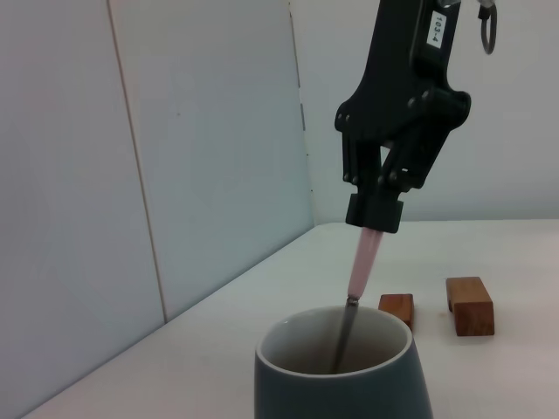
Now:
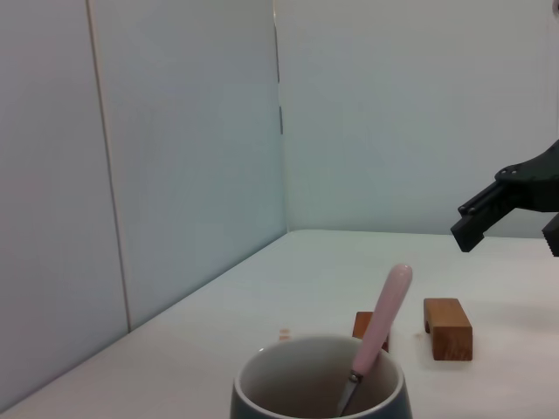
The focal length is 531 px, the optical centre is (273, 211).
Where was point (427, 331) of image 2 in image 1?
[450, 309]
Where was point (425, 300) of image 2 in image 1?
[448, 280]
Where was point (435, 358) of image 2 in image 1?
[458, 334]
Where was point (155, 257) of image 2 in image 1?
[187, 253]
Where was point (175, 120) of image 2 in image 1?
[199, 121]
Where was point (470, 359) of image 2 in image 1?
[492, 333]
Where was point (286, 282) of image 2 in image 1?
[313, 272]
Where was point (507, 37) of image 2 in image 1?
[523, 20]
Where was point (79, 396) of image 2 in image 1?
[121, 381]
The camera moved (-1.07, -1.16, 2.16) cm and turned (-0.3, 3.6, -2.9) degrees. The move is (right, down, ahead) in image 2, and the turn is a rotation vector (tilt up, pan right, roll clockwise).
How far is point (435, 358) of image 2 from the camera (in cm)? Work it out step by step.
Same point in image 1: (458, 334)
Lens distortion: small
Without the rotation = (458, 334) rotated by (0.3, -3.6, 2.9) degrees = (415, 337)
Parallax in y = 337 - 358 = -21 px
Pixels from centre = 337 - 211 = 126 px
Depth = (focal length × move down - pixels from centre × move ahead) / parallax = (531 × (-1.16) - 126 × 2.16) / (-21) = (-615.96 - 272.16) / (-21) = -888.12 / (-21) = 42.3 cm
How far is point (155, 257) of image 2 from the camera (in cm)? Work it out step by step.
Same point in image 1: (187, 253)
Lens distortion: small
Without the rotation = (187, 253) rotated by (0.3, -3.6, 2.9) degrees = (150, 245)
Parallax in y = 245 - 257 = -12 px
Pixels from centre = 245 - 211 = 34 px
Depth = (focal length × move down - pixels from centre × move ahead) / parallax = (531 × (-1.16) - 34 × 2.16) / (-12) = (-615.96 - 73.44) / (-12) = -689.4 / (-12) = 57.4 cm
